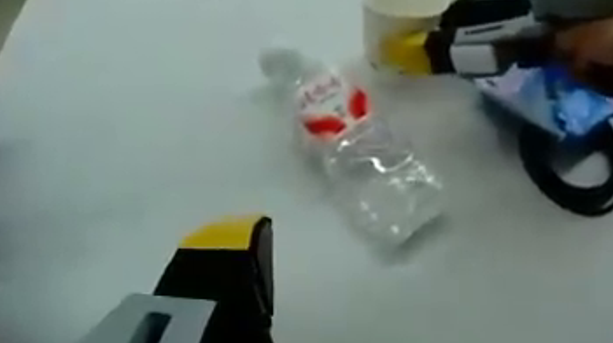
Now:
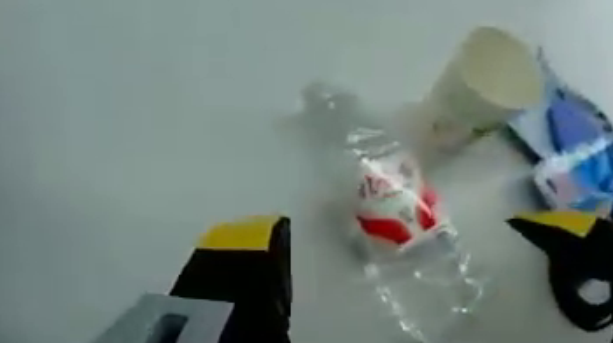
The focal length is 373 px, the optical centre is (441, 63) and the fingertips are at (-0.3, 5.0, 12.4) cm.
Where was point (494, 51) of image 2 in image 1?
out of view
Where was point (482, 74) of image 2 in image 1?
[387, 0]
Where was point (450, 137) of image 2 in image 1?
[389, 69]
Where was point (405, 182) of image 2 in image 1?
[338, 89]
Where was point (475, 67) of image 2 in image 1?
out of view
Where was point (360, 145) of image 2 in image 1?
[302, 81]
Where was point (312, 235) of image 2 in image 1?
[284, 177]
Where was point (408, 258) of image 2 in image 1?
[352, 147]
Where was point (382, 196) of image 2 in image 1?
[320, 102]
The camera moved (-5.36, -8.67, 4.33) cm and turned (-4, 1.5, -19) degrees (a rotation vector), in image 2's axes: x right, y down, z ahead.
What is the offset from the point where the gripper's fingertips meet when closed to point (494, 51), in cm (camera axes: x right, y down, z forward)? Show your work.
Same point in image 1: out of view, so can't triangulate
Estimated depth ≈ 25.6 cm
Right of the camera = (x - centre x) · depth / focal length = (494 - 441) · 25.6 / 373 = 3.6 cm
Down from the camera = (y - centre y) · depth / focal length = (51 - 63) · 25.6 / 373 = -0.8 cm
From the fingertips = (right, down, depth) - fingertips = (3.6, -0.8, 25.6) - (-0.3, 5.0, 12.4) = (3.9, -5.8, 13.2) cm
Between the fingers? no
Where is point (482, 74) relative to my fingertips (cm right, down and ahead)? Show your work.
Same point in image 1: (387, 0)
Lens distortion: small
Corrected for the turn = (387, 0) rotated by (4, -1.5, 19) degrees = (405, -43)
Shift in y = -43 - 74 = -117 px
Pixels from centre = -43 - 63 = -106 px
Depth = (focal length · move down - pixels from centre · move ahead) / shift = (373 · (-8.67) - (-106) · 4.33) / (-117) = (-3233.91 - (-458.98)) / (-117) = -2774.93 / (-117) = 23.7 cm
Right of the camera = (x - centre x) · depth / focal length = (482 - 441) · 23.7 / 373 = 2.6 cm
Down from the camera = (y - centre y) · depth / focal length = (74 - 63) · 23.7 / 373 = 0.7 cm
From the fingertips = (right, down, depth) - fingertips = (2.6, 0.7, 23.7) - (-0.3, 5.0, 12.4) = (2.9, -4.3, 11.3) cm
Between the fingers? no
